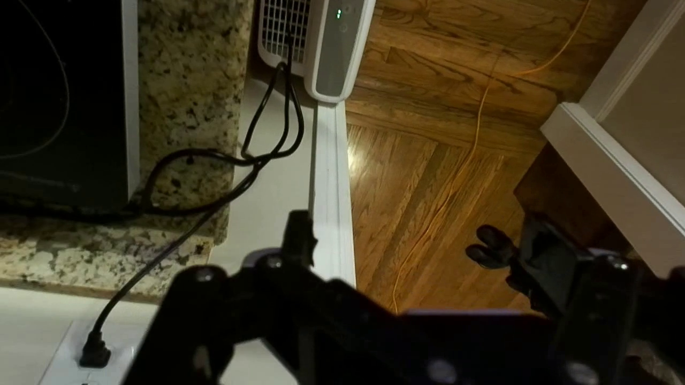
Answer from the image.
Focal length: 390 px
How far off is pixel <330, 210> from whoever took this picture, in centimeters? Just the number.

67.4

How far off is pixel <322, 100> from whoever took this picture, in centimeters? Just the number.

93.1

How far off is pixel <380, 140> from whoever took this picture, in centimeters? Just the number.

159.0

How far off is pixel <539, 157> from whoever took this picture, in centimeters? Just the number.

166.8

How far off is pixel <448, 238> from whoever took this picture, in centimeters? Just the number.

200.4

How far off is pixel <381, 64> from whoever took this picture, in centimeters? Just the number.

137.8

